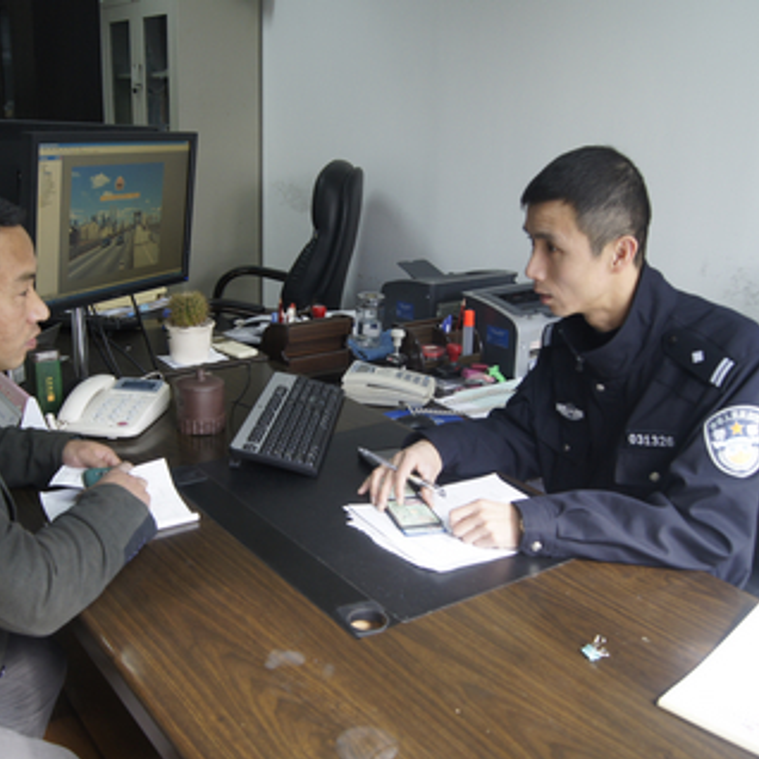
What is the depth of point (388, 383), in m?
2.276
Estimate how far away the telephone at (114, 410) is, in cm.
184.3
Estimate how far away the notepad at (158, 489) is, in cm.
152.7
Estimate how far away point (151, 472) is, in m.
1.514
